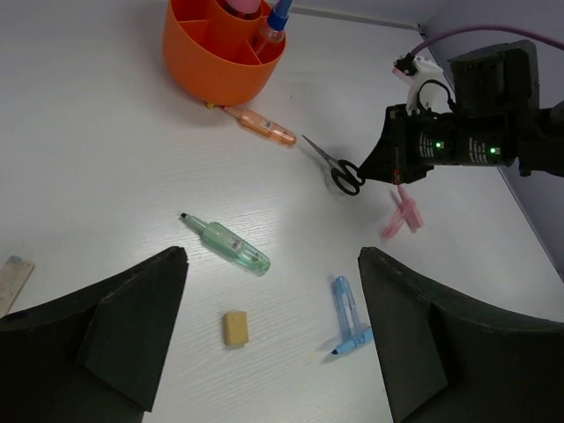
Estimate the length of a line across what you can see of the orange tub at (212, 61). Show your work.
Actual size ≈ 14.9 cm
Edge pixels: (163, 52), (282, 52)
Size in pixels = 282 − 163 = 119 px
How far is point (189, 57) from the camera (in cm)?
39.9
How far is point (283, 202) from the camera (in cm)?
45.8
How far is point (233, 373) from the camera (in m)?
0.349
